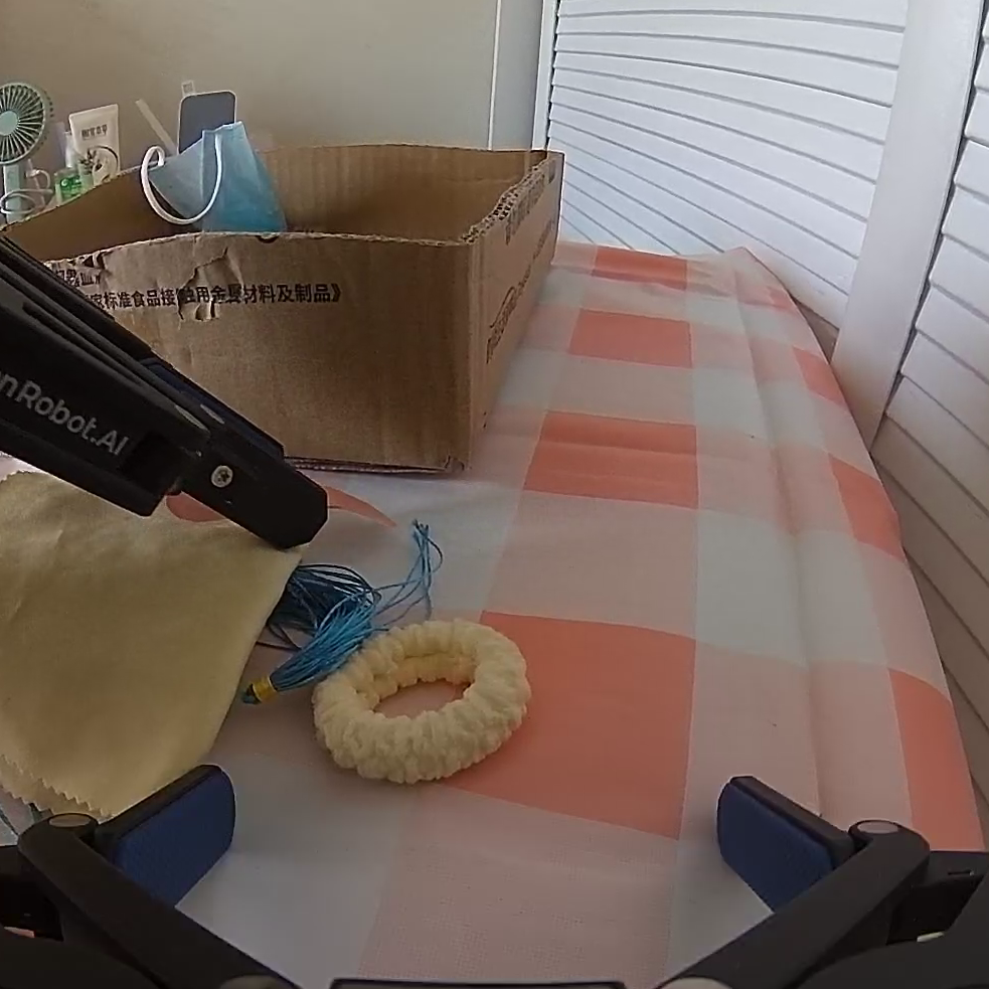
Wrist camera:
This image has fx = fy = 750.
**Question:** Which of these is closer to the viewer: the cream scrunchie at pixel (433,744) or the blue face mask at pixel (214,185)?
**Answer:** It's the cream scrunchie.

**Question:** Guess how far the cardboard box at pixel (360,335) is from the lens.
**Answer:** Depth: 19.9 cm.

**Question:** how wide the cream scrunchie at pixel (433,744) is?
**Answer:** It measures about 4.5 cm.

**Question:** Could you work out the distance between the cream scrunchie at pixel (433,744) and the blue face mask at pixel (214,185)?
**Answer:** About 33.1 cm, straight-line.

